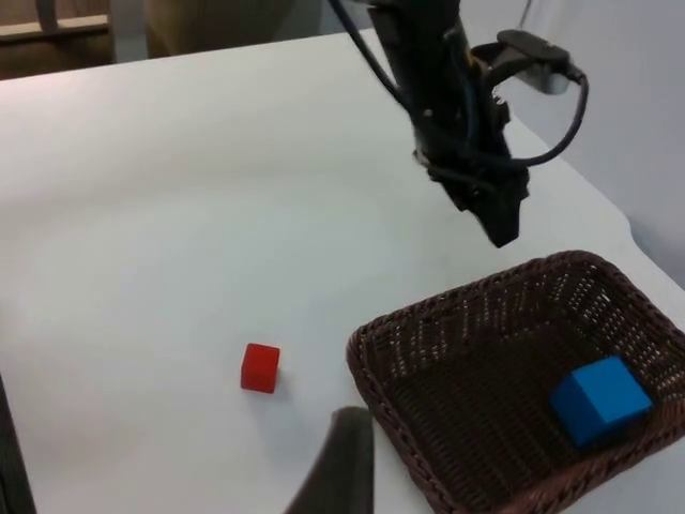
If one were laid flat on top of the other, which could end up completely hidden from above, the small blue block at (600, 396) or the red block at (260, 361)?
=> the red block
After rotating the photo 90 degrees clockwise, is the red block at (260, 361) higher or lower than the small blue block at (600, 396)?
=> higher
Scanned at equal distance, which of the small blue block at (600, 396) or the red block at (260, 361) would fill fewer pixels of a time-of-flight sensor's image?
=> the red block
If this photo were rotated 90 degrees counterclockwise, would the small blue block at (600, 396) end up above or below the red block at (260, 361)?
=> above
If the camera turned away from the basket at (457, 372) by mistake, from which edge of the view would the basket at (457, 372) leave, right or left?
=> right
